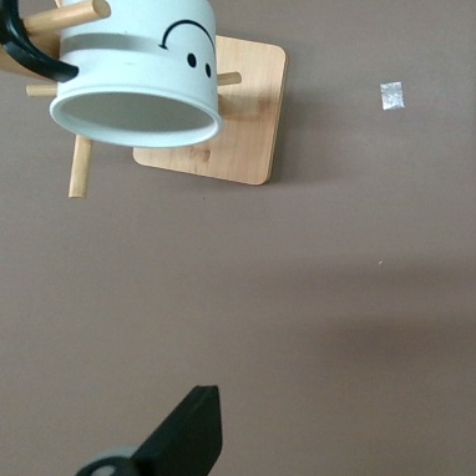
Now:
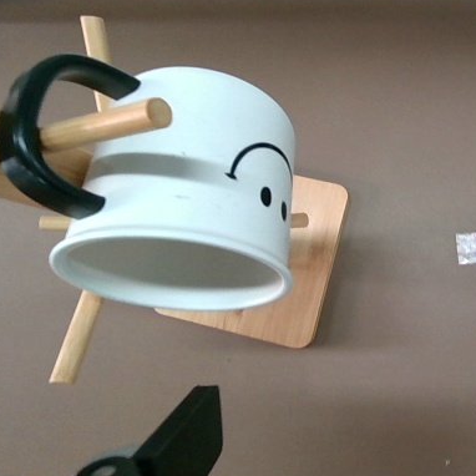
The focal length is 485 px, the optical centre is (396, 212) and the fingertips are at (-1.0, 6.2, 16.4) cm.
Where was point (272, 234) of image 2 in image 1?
[201, 87]
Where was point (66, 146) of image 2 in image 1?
[43, 32]
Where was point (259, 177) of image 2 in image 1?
[185, 46]
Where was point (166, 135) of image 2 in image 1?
[110, 20]
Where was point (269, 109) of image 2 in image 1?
out of view
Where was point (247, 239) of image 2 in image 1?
[182, 91]
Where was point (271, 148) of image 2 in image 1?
[191, 24]
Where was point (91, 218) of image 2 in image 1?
[72, 81]
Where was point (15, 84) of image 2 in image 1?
out of view
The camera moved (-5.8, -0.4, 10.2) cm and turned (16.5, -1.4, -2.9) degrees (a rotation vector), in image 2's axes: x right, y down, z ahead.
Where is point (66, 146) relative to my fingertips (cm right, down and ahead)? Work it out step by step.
Same point in image 1: (43, 32)
Lens distortion: small, but the parallax is too slight for a reliable depth
Depth: about 16.2 cm
Right of the camera: about -11.2 cm
Down from the camera: about -2.2 cm
Offset = (right, down, depth) - fingertips = (-11.2, -2.2, 16.2) - (-1.0, 6.2, 16.4) = (-10.2, -8.4, -0.2) cm
Is that point where the fingertips would close? no
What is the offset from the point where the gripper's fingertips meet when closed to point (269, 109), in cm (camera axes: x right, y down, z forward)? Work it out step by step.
Same point in image 1: out of view, so can't triangulate
Depth: about 22.2 cm
Right of the camera = (x - centre x) * depth / focal length = (269 - 396) * 22.2 / 485 = -5.8 cm
Down from the camera = (y - centre y) * depth / focal length = (109 - 212) * 22.2 / 485 = -4.7 cm
Offset = (right, down, depth) - fingertips = (-5.8, -4.7, 22.2) - (-1.0, 6.2, 16.4) = (-4.8, -10.9, 5.8) cm
Is that point where the fingertips would close? no
